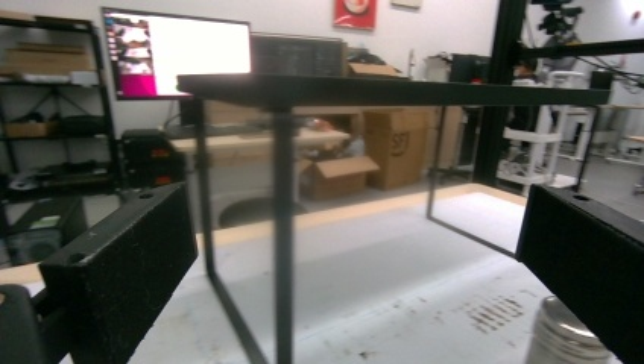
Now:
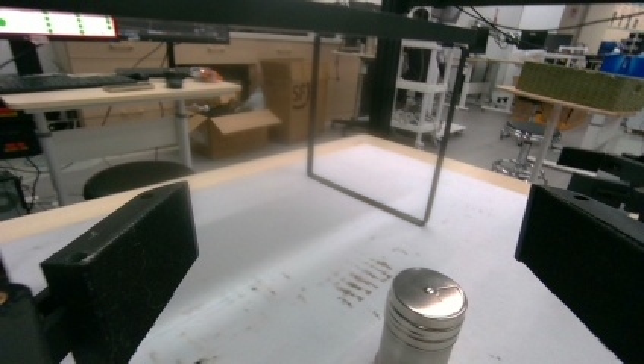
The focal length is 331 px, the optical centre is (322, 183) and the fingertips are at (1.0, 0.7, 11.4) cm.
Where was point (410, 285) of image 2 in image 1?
[559, 308]
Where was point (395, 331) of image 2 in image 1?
[546, 346]
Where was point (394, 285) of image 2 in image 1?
[543, 307]
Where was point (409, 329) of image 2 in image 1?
[560, 344]
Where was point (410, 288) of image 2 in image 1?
[560, 310]
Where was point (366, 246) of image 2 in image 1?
[494, 284]
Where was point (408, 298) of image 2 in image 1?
[559, 317]
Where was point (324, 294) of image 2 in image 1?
[459, 320]
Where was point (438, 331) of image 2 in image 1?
[588, 347]
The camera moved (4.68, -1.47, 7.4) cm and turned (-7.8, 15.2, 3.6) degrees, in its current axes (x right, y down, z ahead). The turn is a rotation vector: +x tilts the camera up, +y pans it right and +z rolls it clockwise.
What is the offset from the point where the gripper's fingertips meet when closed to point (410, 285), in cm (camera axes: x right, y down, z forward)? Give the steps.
Match in image 1: (559, 308)
Lens distortion: small
With the camera's turn undone = (559, 308) rotated by (7.8, -15.2, -3.6) degrees = (444, 236)
Parallax in y = 236 - 285 = -49 px
Pixels from centre = 236 - 183 = 53 px
Depth = (focal length * move down - pixels from centre * move ahead) / parallax = (331 * (-1.47) - 53 * 7.4) / (-49) = (-486.57 - 392.2) / (-49) = -878.77 / (-49) = 17.9 cm
Right of the camera = (x - centre x) * depth / focal length = (410 - 322) * 17.9 / 331 = 4.8 cm
Down from the camera = (y - centre y) * depth / focal length = (285 - 183) * 17.9 / 331 = 5.5 cm
From the fingertips = (right, down, depth) - fingertips = (4.8, 5.5, 17.9) - (1.0, 0.7, 11.4) = (3.8, 4.8, 6.5) cm
Between the fingers? no
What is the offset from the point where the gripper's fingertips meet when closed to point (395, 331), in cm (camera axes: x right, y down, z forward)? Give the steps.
Match in image 1: (546, 346)
Lens distortion: small
With the camera's turn undone = (546, 346) rotated by (7.8, -15.2, -3.6) degrees = (435, 268)
Parallax in y = 268 - 331 = -63 px
Pixels from centre = 268 - 183 = 85 px
Depth = (focal length * move down - pixels from centre * move ahead) / parallax = (331 * (-1.47) - 85 * 7.4) / (-63) = (-486.57 - 629) / (-63) = -1115.57 / (-63) = 17.7 cm
Right of the camera = (x - centre x) * depth / focal length = (395 - 322) * 17.7 / 331 = 3.9 cm
Down from the camera = (y - centre y) * depth / focal length = (331 - 183) * 17.7 / 331 = 7.9 cm
From the fingertips = (right, down, depth) - fingertips = (3.9, 7.9, 17.7) - (1.0, 0.7, 11.4) = (2.9, 7.2, 6.3) cm
Between the fingers? no
